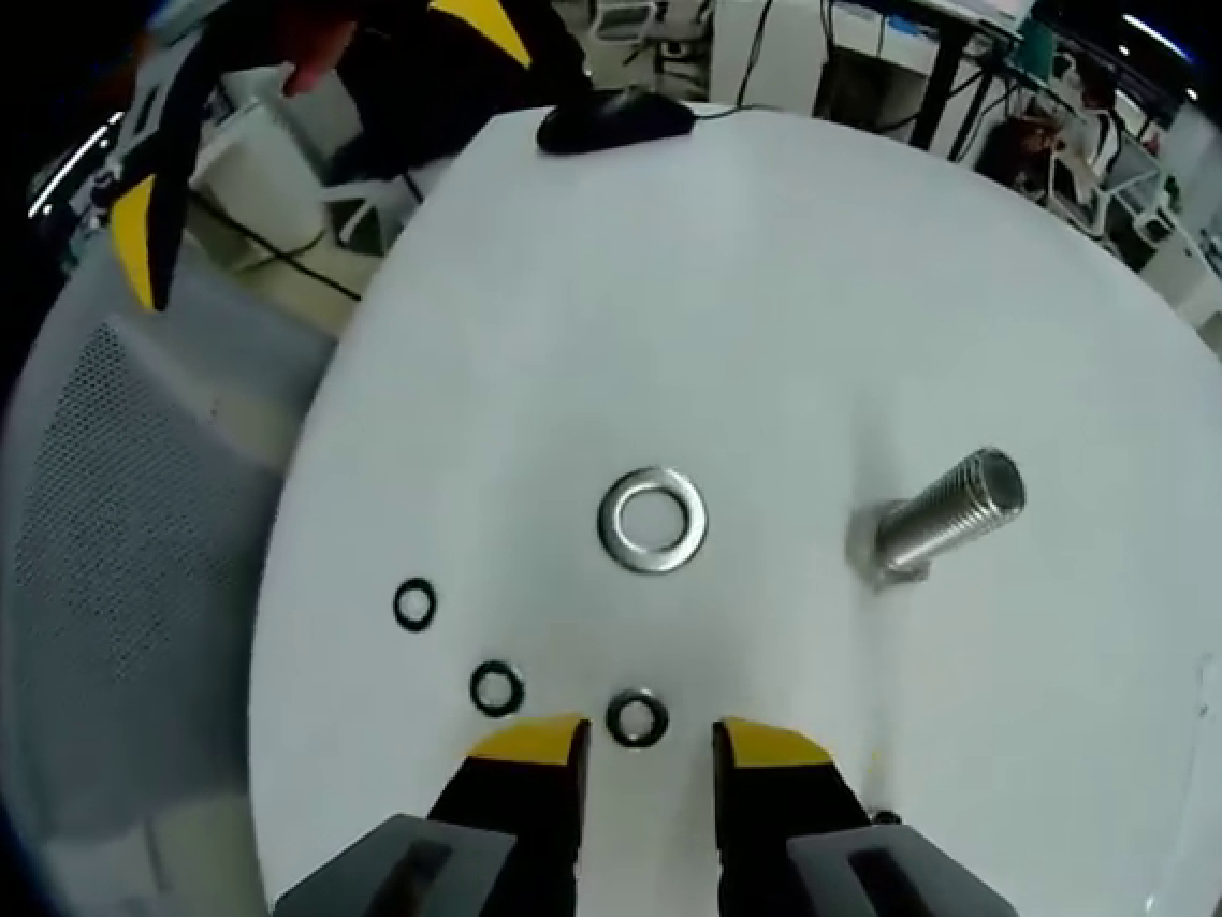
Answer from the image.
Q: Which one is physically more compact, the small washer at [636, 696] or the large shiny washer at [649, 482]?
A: The small washer
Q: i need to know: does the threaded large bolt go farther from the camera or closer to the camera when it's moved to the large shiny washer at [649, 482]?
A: Farther
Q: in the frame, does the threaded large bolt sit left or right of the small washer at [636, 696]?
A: Right
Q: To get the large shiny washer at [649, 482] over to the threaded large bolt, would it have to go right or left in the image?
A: Right
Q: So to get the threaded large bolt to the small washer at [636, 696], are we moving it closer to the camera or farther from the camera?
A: Farther
